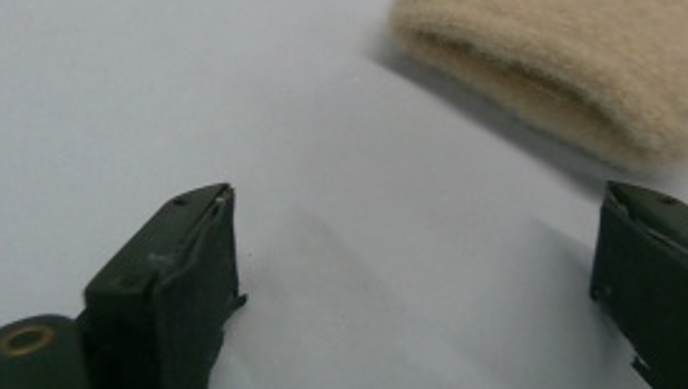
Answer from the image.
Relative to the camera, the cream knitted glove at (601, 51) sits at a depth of 10.3 centimeters.
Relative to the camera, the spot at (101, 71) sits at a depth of 14.5 centimeters.
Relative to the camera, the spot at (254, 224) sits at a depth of 12.2 centimeters.
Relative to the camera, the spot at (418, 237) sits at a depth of 11.7 centimeters.
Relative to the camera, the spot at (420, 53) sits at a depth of 12.9 centimeters.
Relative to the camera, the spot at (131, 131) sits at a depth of 13.6 centimeters.
